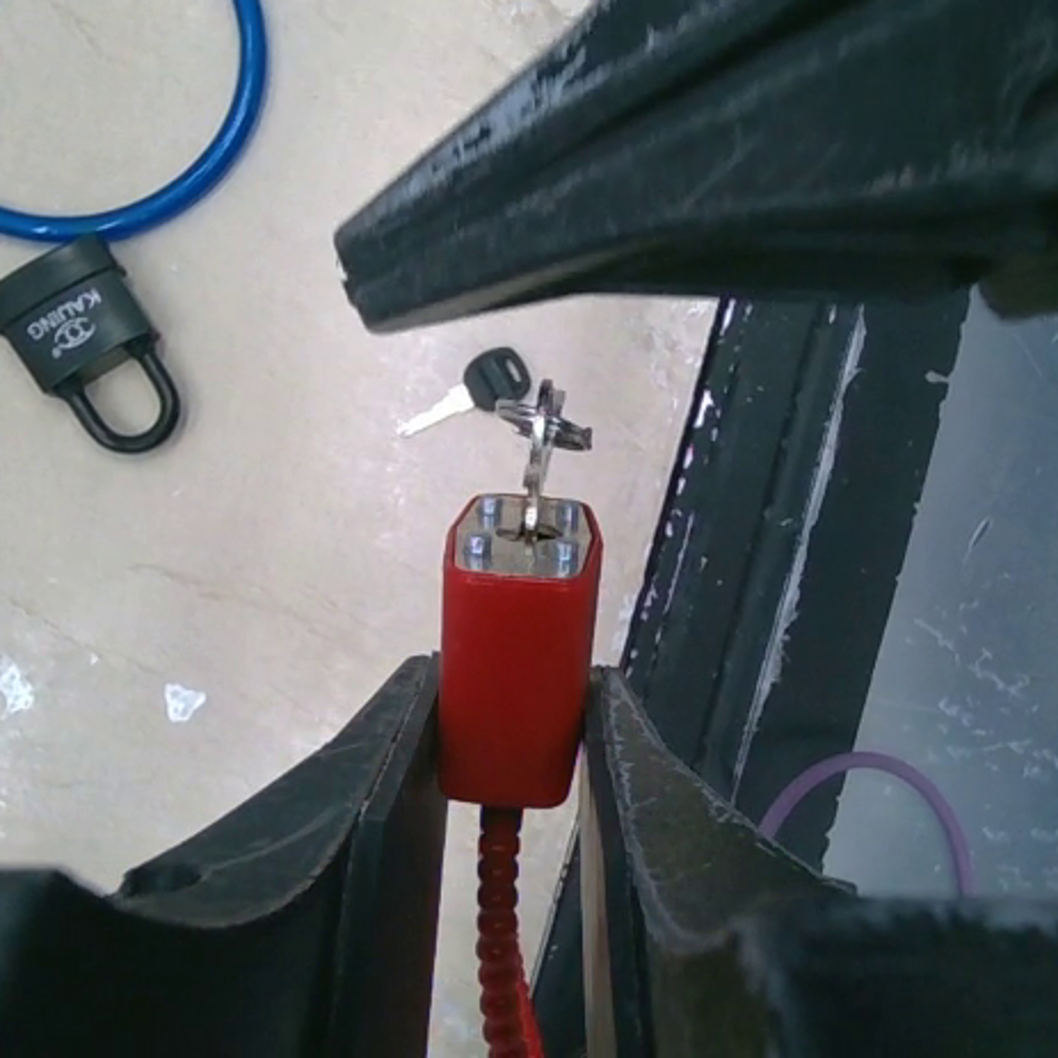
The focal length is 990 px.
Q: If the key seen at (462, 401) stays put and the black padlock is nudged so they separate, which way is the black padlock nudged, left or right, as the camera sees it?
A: Left
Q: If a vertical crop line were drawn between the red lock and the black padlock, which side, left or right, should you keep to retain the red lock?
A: Right
